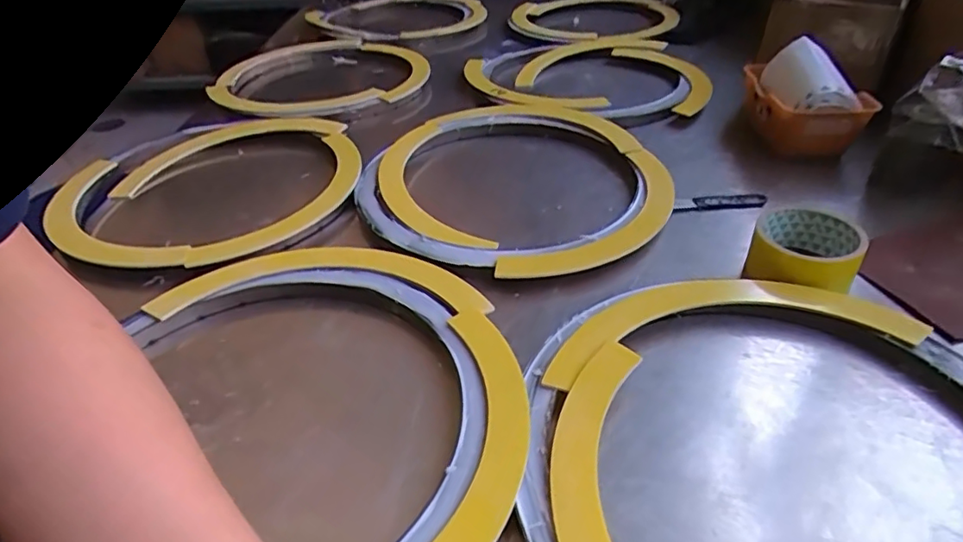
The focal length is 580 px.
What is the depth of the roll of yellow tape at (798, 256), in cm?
51.0
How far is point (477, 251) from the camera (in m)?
0.650
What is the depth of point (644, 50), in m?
0.872
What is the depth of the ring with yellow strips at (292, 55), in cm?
95.3
